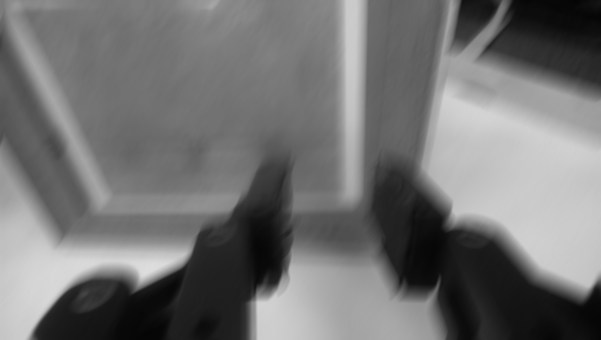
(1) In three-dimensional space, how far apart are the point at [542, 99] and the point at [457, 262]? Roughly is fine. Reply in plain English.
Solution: The segment joining the point at [542, 99] and the point at [457, 262] has a length of 0.35 m.
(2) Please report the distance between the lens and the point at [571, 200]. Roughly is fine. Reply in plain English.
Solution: The distance between the lens and the point at [571, 200] is 0.22 m.
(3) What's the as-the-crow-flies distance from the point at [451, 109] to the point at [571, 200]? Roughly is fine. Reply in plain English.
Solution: A string stretched from the point at [451, 109] to the point at [571, 200] would measure 0.12 m.
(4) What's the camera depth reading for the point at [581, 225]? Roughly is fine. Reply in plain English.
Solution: The depth at the point at [581, 225] is 0.21 m.
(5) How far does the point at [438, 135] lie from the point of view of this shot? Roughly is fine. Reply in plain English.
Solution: Along the camera's viewing axis, the point at [438, 135] is 0.27 m out.
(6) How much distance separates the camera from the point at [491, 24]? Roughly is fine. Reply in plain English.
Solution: The depth at the point at [491, 24] is 1.39 m.
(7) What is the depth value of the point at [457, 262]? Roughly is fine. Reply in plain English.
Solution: The z-distance from the camera to the point at [457, 262] is 0.06 m.
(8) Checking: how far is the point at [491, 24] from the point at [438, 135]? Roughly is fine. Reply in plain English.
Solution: The straight-line distance between the point at [491, 24] and the point at [438, 135] is 1.50 m.
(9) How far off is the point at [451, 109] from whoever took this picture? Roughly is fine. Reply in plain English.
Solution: The distance between the lens and the point at [451, 109] is 0.28 m.
